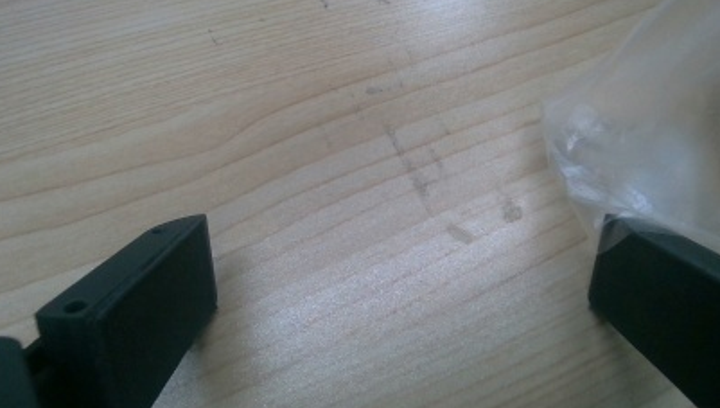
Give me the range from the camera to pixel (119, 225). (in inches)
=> about 4.5 inches
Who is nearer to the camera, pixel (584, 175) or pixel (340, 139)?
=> pixel (584, 175)
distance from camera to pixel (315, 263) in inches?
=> about 4.3 inches
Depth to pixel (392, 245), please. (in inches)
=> about 4.4 inches
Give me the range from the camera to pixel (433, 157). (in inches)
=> about 4.9 inches
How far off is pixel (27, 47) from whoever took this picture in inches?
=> about 5.5 inches
